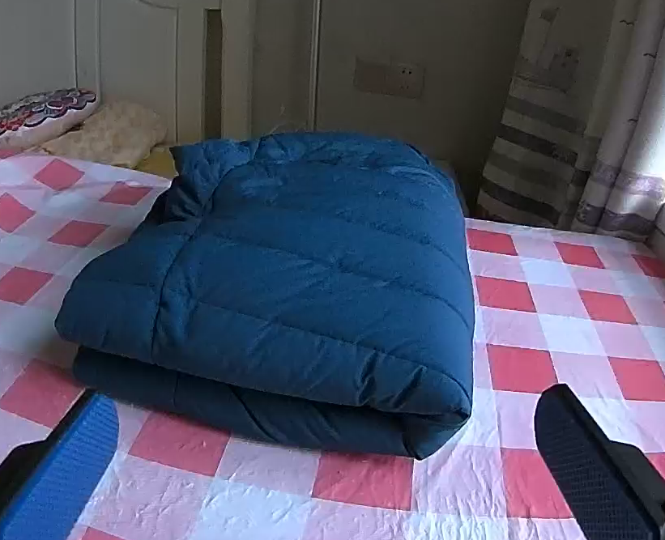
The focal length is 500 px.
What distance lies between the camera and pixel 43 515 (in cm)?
7.0

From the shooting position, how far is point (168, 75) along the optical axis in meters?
1.192

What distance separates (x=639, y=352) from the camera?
40.3cm

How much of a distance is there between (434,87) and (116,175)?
818 mm

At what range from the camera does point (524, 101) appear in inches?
35.58

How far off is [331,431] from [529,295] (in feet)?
0.948

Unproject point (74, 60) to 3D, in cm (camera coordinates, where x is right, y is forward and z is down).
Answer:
(-73.0, 118.0, -58.8)

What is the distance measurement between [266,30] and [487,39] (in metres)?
0.547

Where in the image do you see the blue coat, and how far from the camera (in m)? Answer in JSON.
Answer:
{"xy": [292, 286], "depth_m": 0.282}

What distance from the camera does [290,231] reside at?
31.7 centimetres

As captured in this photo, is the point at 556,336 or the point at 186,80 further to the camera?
the point at 186,80

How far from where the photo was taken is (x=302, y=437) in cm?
27.9

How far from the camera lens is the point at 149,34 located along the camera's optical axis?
114.0cm

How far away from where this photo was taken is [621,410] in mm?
336

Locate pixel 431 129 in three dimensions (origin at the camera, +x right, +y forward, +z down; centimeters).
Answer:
(25.2, 121.3, -35.6)

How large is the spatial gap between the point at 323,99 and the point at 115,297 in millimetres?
1041

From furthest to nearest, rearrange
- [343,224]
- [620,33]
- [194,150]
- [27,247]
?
[620,33]
[27,247]
[194,150]
[343,224]

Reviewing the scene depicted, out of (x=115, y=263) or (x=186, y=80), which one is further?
(x=186, y=80)
